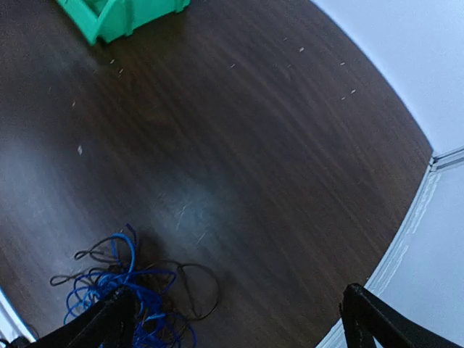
Q: The green bin at <109, 19> — depth?
(a) 23.2 centimeters (b) 34.2 centimeters
A: a
Q: how much to move the arm left or right and up or down so it lines up with the green bin at <109, 19>
(a) left 15.6 centimeters, then up 16.4 centimeters (b) right 15.6 centimeters, then down 16.4 centimeters (c) left 15.6 centimeters, then down 16.4 centimeters (d) right 15.6 centimeters, then up 16.4 centimeters
A: a
